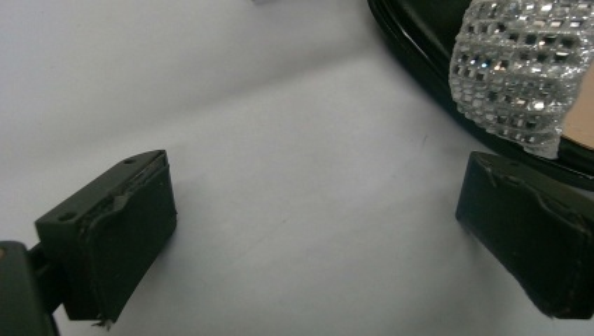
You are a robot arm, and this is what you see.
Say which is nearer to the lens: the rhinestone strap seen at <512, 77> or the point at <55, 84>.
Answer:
the rhinestone strap seen at <512, 77>
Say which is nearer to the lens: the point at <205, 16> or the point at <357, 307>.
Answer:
the point at <357, 307>
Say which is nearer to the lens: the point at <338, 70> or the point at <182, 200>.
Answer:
the point at <182, 200>
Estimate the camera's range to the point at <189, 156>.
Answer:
~0.123 m
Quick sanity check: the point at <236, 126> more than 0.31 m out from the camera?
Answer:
nope
